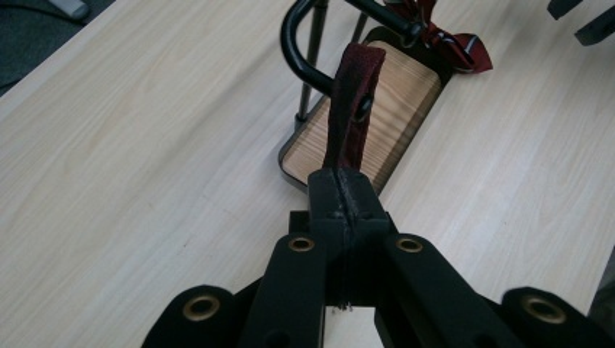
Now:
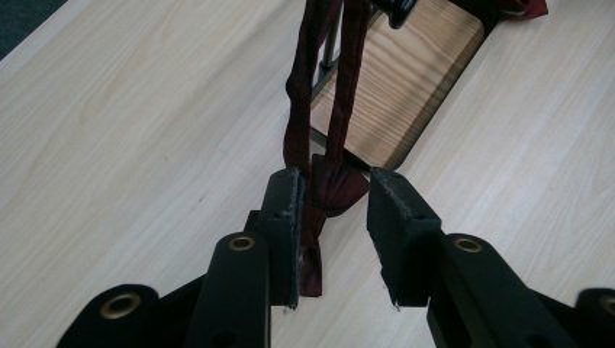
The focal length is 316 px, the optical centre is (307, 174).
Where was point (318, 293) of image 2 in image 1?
hidden
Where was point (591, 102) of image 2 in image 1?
[533, 144]
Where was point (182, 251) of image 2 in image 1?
[167, 296]
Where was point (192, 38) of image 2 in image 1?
[175, 89]
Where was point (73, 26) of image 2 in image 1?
[58, 78]
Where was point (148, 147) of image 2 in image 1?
[133, 194]
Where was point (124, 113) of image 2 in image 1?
[109, 162]
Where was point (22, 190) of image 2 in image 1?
[2, 241]
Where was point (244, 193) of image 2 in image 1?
[227, 237]
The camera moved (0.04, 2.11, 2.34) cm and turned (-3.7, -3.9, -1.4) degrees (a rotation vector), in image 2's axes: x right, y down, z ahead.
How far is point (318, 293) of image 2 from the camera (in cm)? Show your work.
Same point in image 1: hidden, so can't triangulate
Depth by eye ≈ 26.1 cm
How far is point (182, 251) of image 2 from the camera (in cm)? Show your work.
Same point in image 1: (167, 296)
Lens distortion: small
Without the rotation = (167, 296) rotated by (3.7, 3.9, 1.4) degrees = (192, 267)
Parallax in y = 267 - 251 = 16 px
Pixels from centre = 267 - 174 = 93 px
Depth = (focal length * move down - pixels from centre * move ahead) / parallax = (316 * 2.11 - 93 * 2.34) / 16 = (666.76 - 217.62) / 16 = 449.14 / 16 = 28.1 cm
